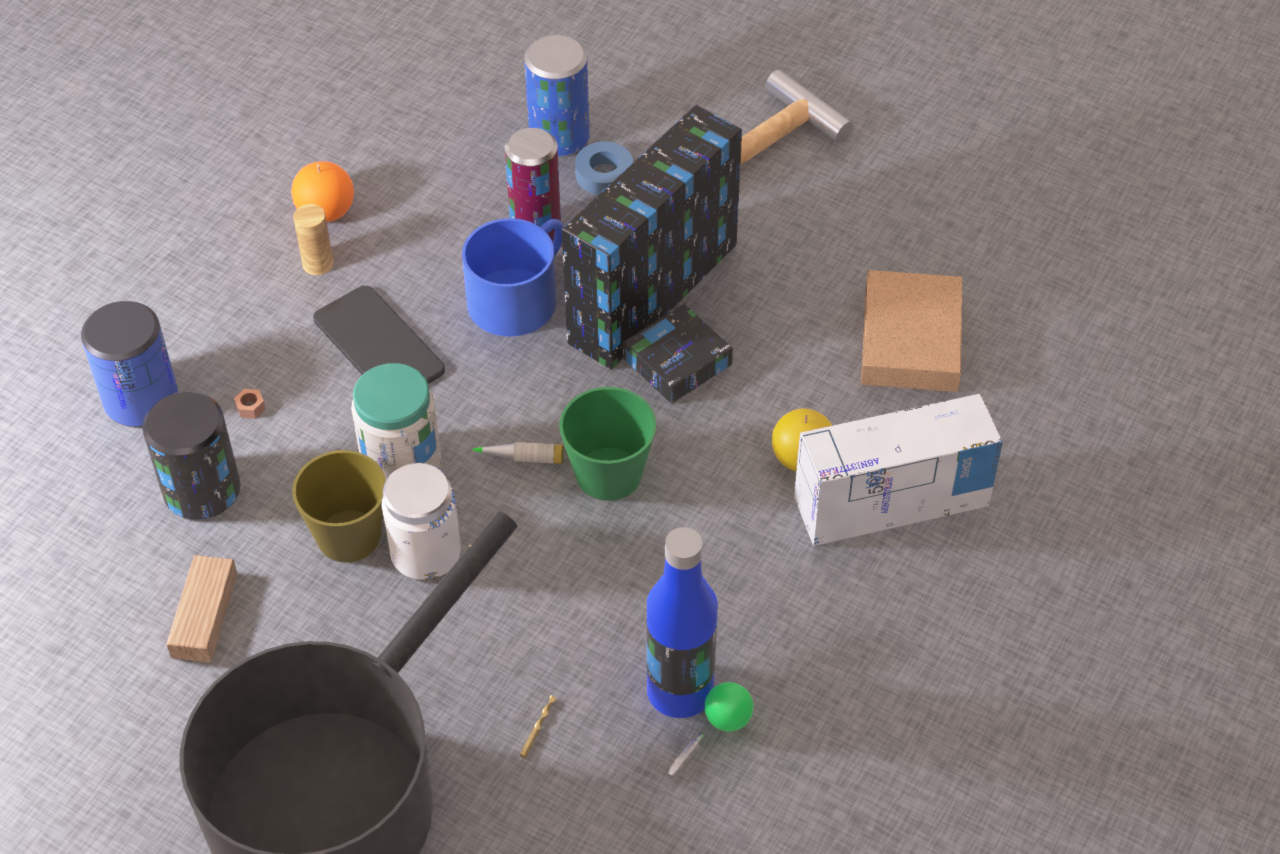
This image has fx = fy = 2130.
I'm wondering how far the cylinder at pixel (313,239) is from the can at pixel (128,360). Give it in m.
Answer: Just about 0.25 metres.
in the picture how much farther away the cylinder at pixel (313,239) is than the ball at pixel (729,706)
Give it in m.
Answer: Looks like 0.32 metres.
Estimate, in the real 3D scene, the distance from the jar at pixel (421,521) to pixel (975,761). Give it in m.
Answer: 0.53 metres
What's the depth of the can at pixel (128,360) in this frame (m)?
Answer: The depth is 2.00 metres.
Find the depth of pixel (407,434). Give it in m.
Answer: About 1.96 metres.
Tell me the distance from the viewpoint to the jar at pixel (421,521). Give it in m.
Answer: 1.90 metres, roughly.
